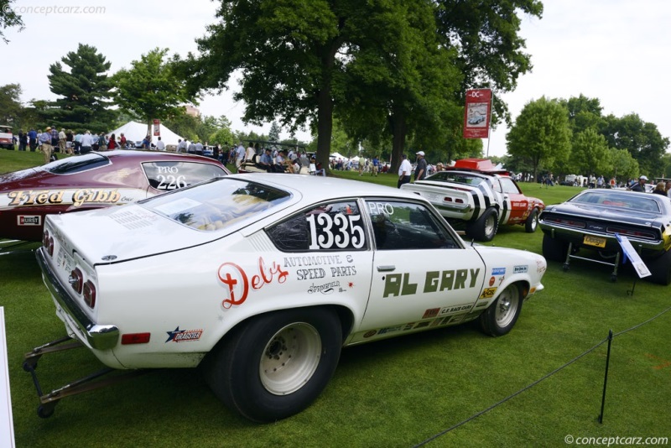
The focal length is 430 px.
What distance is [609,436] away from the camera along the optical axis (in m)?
2.84

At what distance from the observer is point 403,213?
342 cm

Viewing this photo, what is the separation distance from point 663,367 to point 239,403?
151 inches

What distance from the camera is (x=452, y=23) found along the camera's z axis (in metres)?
27.9

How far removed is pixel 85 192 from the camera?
504cm

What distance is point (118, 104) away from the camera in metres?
42.1

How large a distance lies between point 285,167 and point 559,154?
139 feet

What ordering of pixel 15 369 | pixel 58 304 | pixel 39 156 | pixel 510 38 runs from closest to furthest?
pixel 58 304, pixel 15 369, pixel 39 156, pixel 510 38

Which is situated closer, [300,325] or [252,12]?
[300,325]

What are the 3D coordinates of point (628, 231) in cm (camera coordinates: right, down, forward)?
(437, 12, 641)

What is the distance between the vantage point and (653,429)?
116 inches

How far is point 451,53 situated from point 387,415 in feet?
79.6

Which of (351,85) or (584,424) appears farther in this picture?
(351,85)

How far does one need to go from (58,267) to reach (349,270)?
1.86 m

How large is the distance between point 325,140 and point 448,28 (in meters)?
13.4

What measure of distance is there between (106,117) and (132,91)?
729 inches

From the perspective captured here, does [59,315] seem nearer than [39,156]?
Yes

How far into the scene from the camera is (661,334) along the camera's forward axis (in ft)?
15.7

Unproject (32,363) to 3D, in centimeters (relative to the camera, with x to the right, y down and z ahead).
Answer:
(-193, 89, 274)

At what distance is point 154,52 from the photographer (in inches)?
1629

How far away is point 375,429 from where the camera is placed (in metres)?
2.70

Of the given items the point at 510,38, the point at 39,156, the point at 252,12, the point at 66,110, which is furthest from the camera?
the point at 66,110

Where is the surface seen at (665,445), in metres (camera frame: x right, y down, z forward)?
(2.15, 1.44, 2.81)
